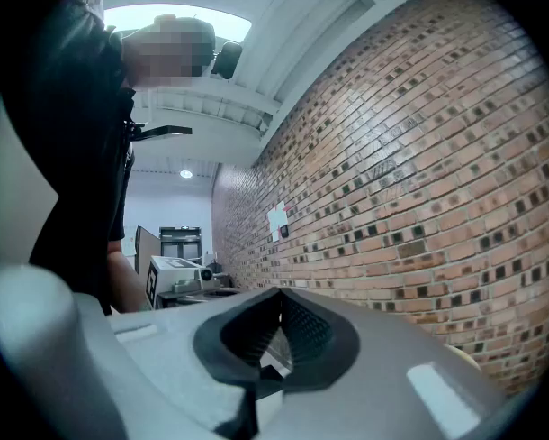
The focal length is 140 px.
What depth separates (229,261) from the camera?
280.1 centimetres

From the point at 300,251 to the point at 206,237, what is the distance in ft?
16.669

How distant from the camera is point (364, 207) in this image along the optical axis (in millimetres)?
578

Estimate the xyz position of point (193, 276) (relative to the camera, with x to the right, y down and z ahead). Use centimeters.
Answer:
(-12.9, 8.9, 19.2)

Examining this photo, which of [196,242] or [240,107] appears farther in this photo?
[196,242]

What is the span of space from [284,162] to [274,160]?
8.50 inches

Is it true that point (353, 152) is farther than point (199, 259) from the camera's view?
No

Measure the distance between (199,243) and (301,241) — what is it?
5278mm

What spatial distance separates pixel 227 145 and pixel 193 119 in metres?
0.558

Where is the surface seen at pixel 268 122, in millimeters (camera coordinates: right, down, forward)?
(-84, -1220, 1484)

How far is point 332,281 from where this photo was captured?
718 millimetres

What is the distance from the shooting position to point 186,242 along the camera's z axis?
4887 mm

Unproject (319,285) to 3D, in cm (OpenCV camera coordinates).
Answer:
(28.5, 42.4, 80.2)

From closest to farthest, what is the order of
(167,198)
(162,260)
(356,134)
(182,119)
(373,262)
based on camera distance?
(162,260)
(373,262)
(356,134)
(182,119)
(167,198)

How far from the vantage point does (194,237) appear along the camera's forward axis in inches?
198.09

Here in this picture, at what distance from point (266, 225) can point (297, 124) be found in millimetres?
1008

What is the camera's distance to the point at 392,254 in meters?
0.456

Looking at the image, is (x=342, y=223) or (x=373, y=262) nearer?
(x=373, y=262)

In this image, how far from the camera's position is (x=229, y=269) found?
9.267ft

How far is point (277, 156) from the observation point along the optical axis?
4.231ft

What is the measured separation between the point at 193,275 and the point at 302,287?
909 millimetres

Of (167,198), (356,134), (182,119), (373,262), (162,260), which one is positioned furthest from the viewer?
(167,198)

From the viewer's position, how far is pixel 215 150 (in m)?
1.514
